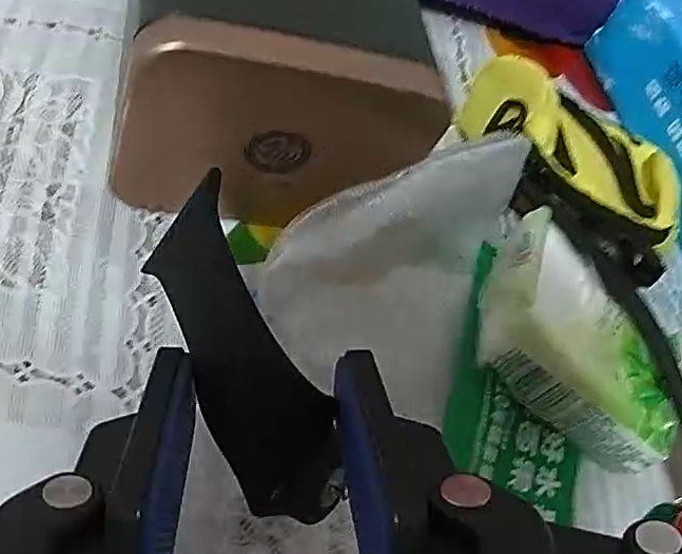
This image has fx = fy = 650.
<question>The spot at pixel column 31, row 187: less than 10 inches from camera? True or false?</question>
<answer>True</answer>
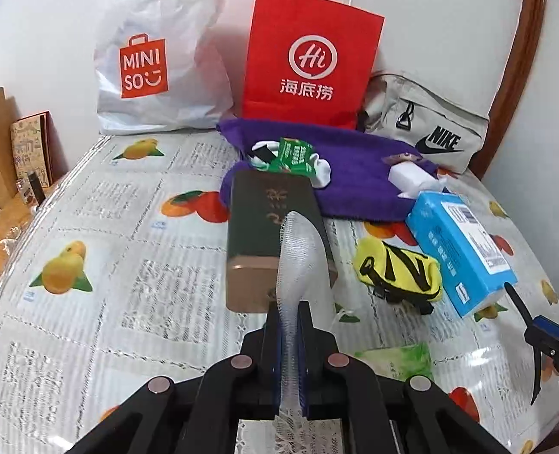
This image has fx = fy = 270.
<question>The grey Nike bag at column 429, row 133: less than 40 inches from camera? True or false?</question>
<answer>True</answer>
